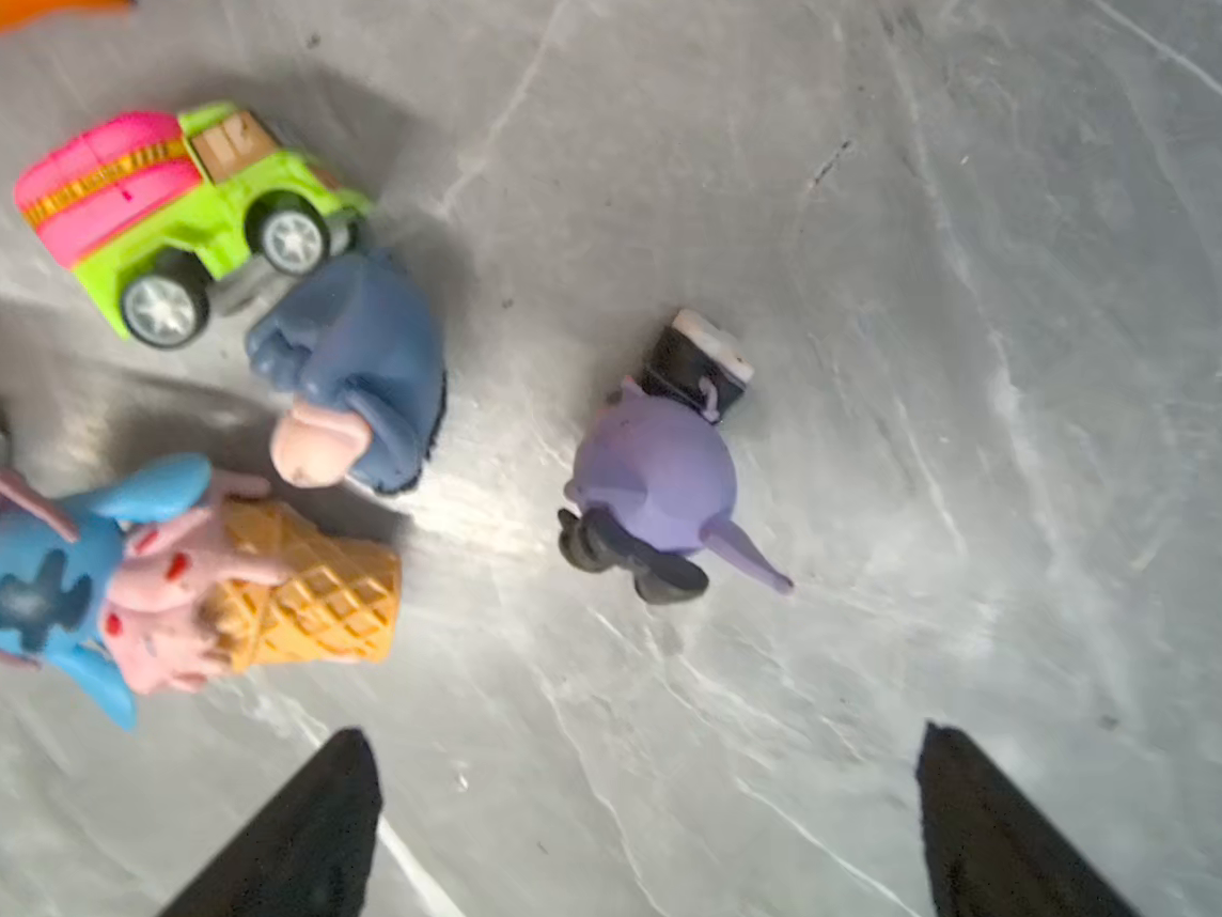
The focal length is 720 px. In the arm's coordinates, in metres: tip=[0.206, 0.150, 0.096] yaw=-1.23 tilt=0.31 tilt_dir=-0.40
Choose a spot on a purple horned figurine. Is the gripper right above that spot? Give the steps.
Purple horned figurine: at (651, 488)
Spot straight below the gripper: (598, 566)
Gap right in the image ≈ 0.011 m
Gap up in the image ≈ 0.014 m
Image right, in the arm's axes = (cos(yaw), sin(yaw)) = (cos(-1.23), sin(-1.23)) = (0.334, -0.942)
Image up, in the arm's axes = (-sin(yaw), cos(yaw)) = (0.942, 0.334)
Move = gap right × image right + gap up × image up = 0.011 × (0.334, -0.942) + 0.014 × (0.942, 0.334) = (0.017, -0.006) m
New position = tip + move = (0.206, 0.150) + (0.017, -0.006) = (0.223, 0.144) m
Length of the move = √(0.017² + (-0.006)²) = 0.018 m
Lined up (within 0.02 m)? 0.018 < 0.02, so yes
